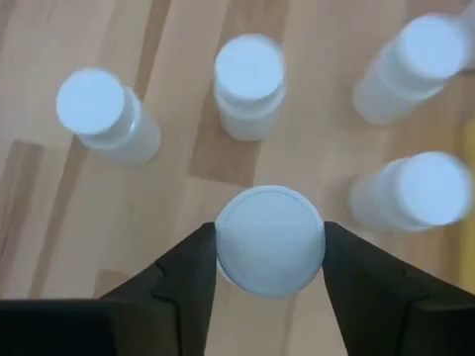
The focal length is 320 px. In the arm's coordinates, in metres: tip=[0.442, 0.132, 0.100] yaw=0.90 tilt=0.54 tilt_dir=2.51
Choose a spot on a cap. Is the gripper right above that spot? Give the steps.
Cap: at (269, 222)
Where the gripper would land: (270, 234)
Offset right in the picture ≈ 0.000 m
Offset up in the picture ≈ 0.004 m
Picture right, in the arm's axes = (cos(yaw), sin(yaw)) = (cos(0.90), sin(0.90)) = (0.622, 0.783)
Picture up, in the arm's axes = (-sin(yaw), cos(yaw)) = (-0.783, 0.622)
Move = offset right × picture right + offset up × picture up = 0.000 × (0.622, 0.783) + 0.004 × (-0.783, 0.622) = (-0.003, 0.002) m
Target = tip + move = (0.442, 0.132) + (-0.003, 0.002) = (0.439, 0.134) m
Length of the move = √((-0.003)² + 0.002²) = 0.004 m
Lined up (within 0.02 m)? 0.004 < 0.02, so yes
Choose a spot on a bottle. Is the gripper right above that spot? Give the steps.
Bottle: at (102, 114)
Where the gripper would land: (270, 234)
Offset right in the picture ≈ -0.079 m
Offset up in the picture ≈ 0.059 m
Picture right, in the arm's axes = (cos(yaw), sin(yaw)) = (cos(0.90), sin(0.90)) = (0.622, 0.783)
Picture up, in the arm's axes = (-sin(yaw), cos(yaw)) = (-0.783, 0.622)
Move = offset right × picture right + offset up × picture up = -0.079 × (0.622, 0.783) + 0.059 × (-0.783, 0.622) = (-0.095, -0.025) m
Target = tip + move = (0.442, 0.132) + (-0.095, -0.025) = (0.347, 0.107) m
Length of the move = √((-0.095)² + (-0.025)²) = 0.098 m
Lined up (within 0.02 m)? 0.098 ≥ 0.02, so no
